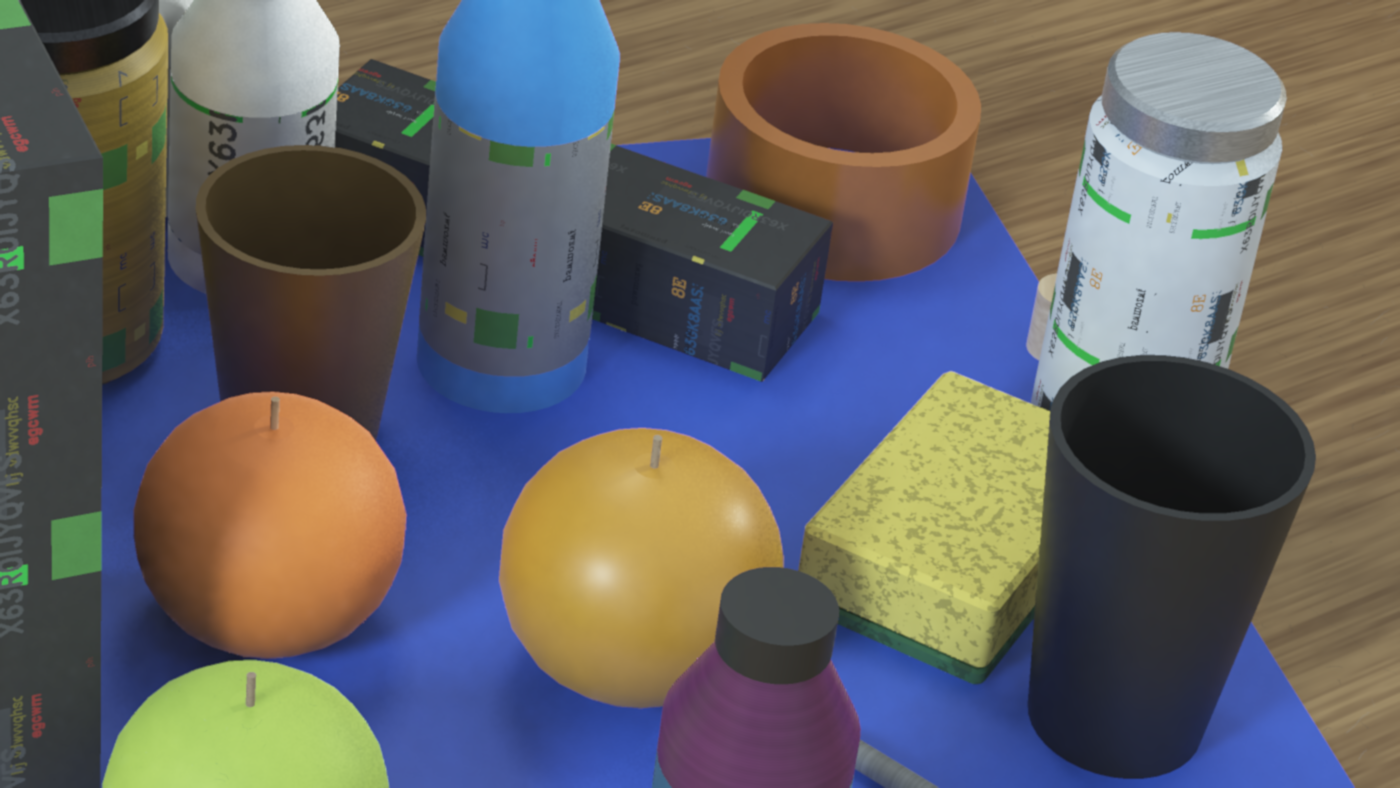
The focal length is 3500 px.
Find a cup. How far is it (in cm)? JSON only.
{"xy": [1148, 569], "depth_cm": 97.0}
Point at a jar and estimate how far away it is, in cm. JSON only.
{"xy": [1165, 207], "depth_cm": 106.7}
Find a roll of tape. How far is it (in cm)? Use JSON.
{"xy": [856, 114], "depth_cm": 127.3}
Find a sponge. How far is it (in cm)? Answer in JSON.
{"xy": [940, 530], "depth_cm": 106.1}
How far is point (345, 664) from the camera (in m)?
1.032
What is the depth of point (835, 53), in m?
1.258
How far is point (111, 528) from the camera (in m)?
1.070
